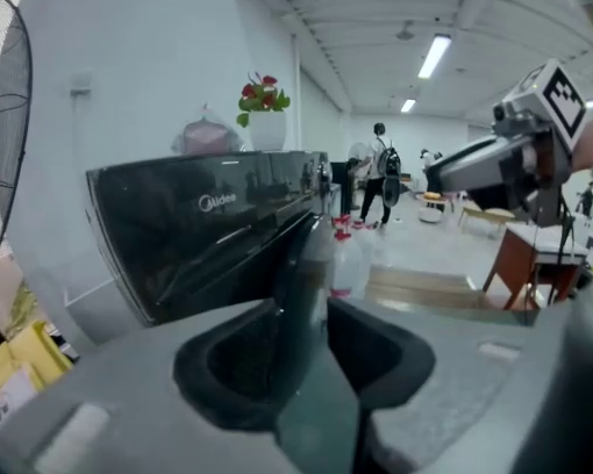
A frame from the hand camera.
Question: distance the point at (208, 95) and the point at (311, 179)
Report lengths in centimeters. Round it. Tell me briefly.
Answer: Going straight from the point at (208, 95) to the point at (311, 179) covers 95 centimeters.

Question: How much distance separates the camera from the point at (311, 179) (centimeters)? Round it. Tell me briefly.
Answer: The distance between the lens and the point at (311, 179) is 38 centimeters.

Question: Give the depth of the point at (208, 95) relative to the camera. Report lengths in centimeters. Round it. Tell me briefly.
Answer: The estimated depth of the point at (208, 95) from the camera is 76 centimeters.

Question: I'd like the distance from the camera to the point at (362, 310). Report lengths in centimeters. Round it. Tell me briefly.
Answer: The distance between the lens and the point at (362, 310) is 9 centimeters.

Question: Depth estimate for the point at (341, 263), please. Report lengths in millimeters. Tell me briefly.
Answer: From the viewpoint of this photo, the point at (341, 263) is 702 millimeters away.

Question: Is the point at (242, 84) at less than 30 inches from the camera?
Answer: no

